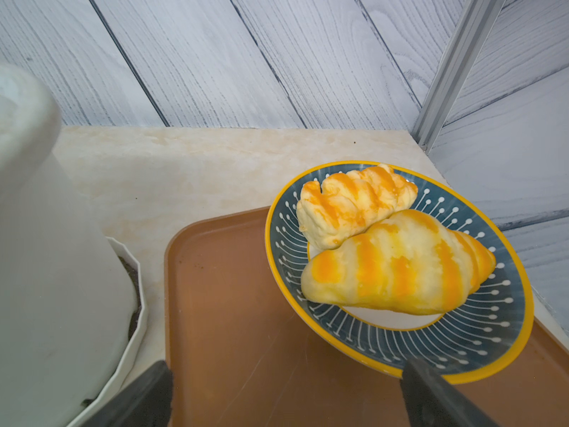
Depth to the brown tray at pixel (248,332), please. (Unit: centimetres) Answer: about 17.0 cm
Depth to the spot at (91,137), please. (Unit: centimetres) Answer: about 35.8 cm
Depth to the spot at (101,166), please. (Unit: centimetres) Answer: about 31.2 cm
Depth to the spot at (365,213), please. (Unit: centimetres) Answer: about 19.1 cm
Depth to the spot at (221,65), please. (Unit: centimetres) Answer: about 35.2 cm
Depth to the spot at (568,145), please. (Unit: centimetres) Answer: about 25.8 cm
